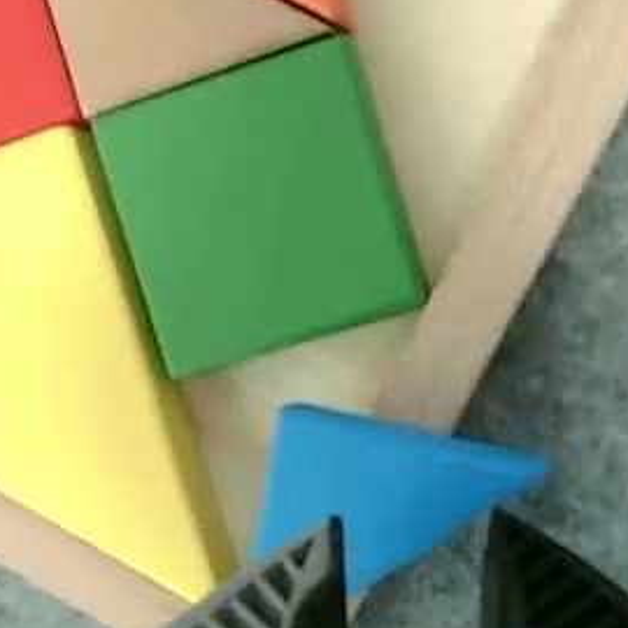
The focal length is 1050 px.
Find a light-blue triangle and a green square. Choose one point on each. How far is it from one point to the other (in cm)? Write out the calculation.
Light-blue triangle: at (380, 480), depth: about 12.8 cm
Green square: at (257, 198), depth: about 13.3 cm
Offset across the image: about 3.9 cm
Depth offset = 13.3 - 12.8 = 0.5 cm
Straight-line distance = sqrt(offset across the image^2 + depth offset^2) = sqrt(3.9^2 + 0.5^2) = 3.9 cm
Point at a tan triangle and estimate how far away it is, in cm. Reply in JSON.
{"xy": [157, 15], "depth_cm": 13.3}
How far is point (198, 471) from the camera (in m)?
0.143
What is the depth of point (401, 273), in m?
0.131
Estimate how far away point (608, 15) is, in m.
0.129
